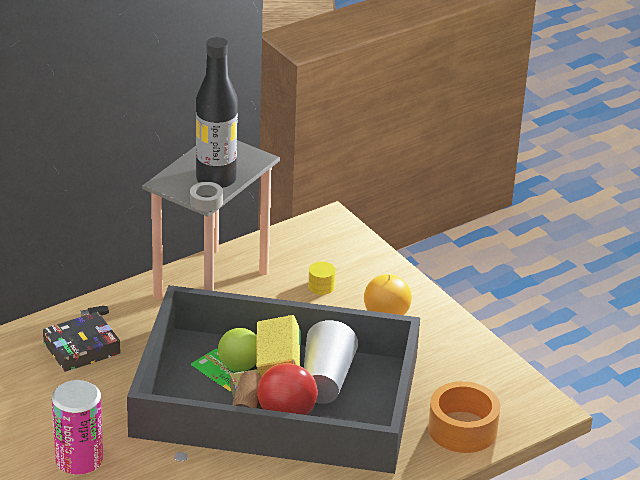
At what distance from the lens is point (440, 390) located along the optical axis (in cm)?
273.5

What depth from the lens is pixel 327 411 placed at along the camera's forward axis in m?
2.757

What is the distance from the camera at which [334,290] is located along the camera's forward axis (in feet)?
9.819

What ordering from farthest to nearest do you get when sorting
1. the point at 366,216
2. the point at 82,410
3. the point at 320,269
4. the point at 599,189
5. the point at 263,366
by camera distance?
1. the point at 599,189
2. the point at 366,216
3. the point at 320,269
4. the point at 263,366
5. the point at 82,410

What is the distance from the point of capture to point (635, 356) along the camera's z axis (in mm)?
4037

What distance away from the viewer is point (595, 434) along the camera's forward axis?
3.833 m

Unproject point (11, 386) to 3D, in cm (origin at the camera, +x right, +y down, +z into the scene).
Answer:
(-44.8, 21.3, 278.0)

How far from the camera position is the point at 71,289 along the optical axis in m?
3.296

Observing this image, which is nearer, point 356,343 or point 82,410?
point 82,410

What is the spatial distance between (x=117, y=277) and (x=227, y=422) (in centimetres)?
74.9

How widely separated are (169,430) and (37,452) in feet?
0.609

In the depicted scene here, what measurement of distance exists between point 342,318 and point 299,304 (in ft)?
0.220

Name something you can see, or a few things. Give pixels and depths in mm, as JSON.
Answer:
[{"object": "box", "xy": [81, 341], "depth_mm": 2824}, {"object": "bottle", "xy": [216, 119], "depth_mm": 2761}]

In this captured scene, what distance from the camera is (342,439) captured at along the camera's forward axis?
8.660ft

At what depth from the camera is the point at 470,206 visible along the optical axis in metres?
4.378

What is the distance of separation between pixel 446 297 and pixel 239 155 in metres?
0.396

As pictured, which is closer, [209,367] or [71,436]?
[71,436]

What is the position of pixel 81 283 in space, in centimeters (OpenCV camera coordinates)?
(-41.1, 7.5, 330.2)
